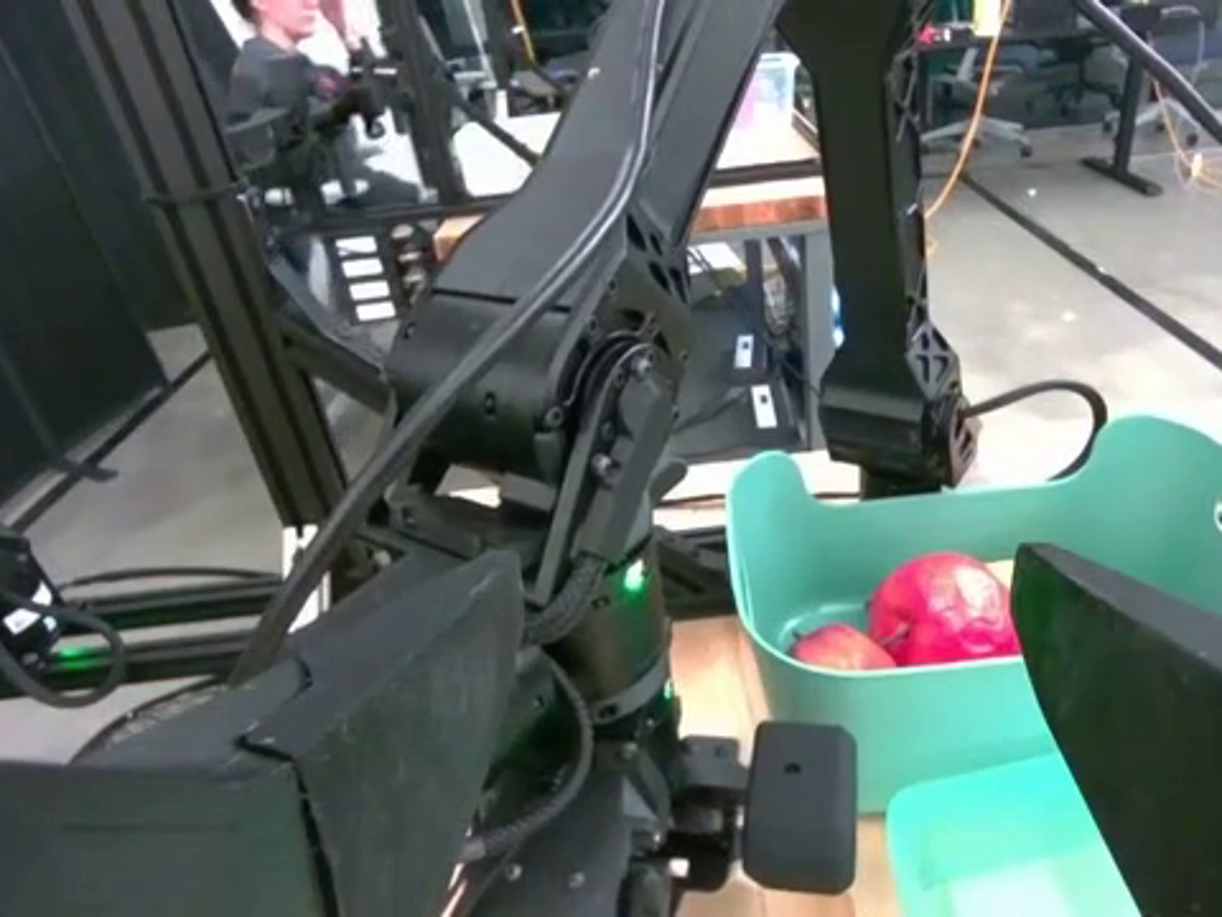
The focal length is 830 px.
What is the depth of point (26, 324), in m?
2.50
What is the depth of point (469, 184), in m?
1.53
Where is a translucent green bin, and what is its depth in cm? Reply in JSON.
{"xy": [948, 722], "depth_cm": 34.9}
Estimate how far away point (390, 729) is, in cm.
7.1
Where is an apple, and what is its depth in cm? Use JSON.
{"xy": [833, 648], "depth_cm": 42.4}
